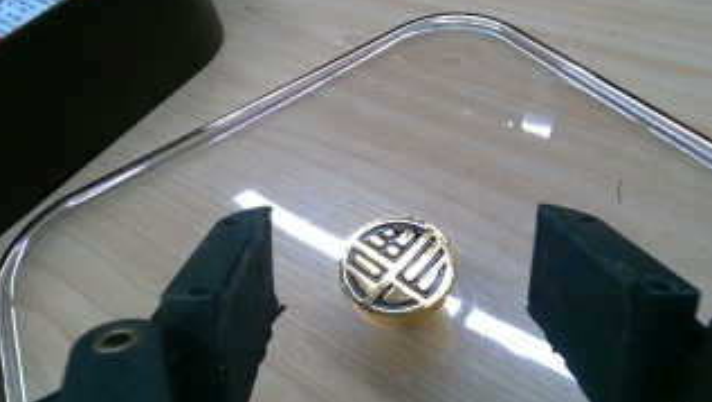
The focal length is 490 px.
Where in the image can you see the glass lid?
(221, 126)

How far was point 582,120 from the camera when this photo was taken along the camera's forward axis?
0.651 ft

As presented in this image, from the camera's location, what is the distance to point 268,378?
0.154m

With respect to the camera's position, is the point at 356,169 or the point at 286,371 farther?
the point at 356,169

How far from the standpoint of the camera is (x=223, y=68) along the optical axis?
0.857 ft

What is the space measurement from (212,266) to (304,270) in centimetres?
10.0

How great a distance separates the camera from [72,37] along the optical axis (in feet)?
0.660

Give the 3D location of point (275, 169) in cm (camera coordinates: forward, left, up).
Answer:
(21.0, 3.4, 1.3)

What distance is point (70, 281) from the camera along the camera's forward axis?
0.190 meters

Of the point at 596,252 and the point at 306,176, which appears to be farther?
the point at 306,176

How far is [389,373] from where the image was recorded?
14.9 cm

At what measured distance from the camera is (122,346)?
0.065m

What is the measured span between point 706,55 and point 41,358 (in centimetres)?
29.2

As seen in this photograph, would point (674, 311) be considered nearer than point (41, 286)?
Yes

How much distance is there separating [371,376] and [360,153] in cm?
9.4

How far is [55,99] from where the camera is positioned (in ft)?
0.672

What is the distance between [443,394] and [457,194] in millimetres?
75

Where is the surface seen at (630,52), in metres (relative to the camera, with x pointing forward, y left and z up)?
(0.219, -0.124, 0.067)
